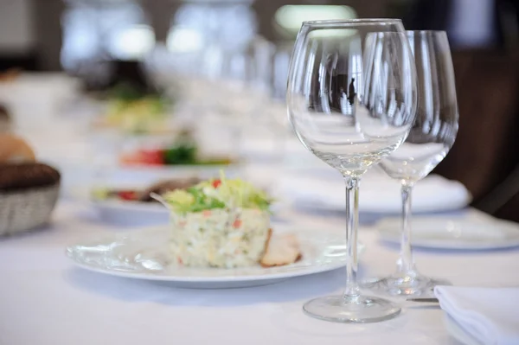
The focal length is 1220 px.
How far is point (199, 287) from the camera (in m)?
0.989
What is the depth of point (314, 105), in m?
0.896
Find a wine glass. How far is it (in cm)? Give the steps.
Pixel: (351, 123)
Endpoints: (351, 22), (351, 320)
Apparent span = 320 - 22 = 298 px
True span ≈ 22.0 cm
Depth = focal length * true span / apparent span = 1220 * 22.0 / 298 = 90.1 cm
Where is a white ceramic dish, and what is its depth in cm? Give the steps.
Pixel: (156, 259)
Endpoints: (68, 257), (362, 249)
Apparent span = sqrt((362 - 68)^2 + (257 - 249)^2) = 294 px
True span ≈ 24.9 cm
Depth = focal length * true span / apparent span = 1220 * 24.9 / 294 = 103.3 cm
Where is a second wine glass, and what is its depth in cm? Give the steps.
Pixel: (421, 148)
Endpoints: (403, 293), (439, 31)
Apparent span = sqrt((439 - 403)^2 + (293 - 31)^2) = 264 px
True span ≈ 22.3 cm
Depth = focal length * true span / apparent span = 1220 * 22.3 / 264 = 103.1 cm
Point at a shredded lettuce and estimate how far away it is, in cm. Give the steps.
Pixel: (218, 196)
Endpoints: (164, 198), (266, 194)
Apparent span = sqrt((266 - 164)^2 + (198 - 194)^2) = 102 px
True span ≈ 8.7 cm
Depth = focal length * true span / apparent span = 1220 * 8.7 / 102 = 104.1 cm
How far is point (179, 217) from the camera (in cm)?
102.6
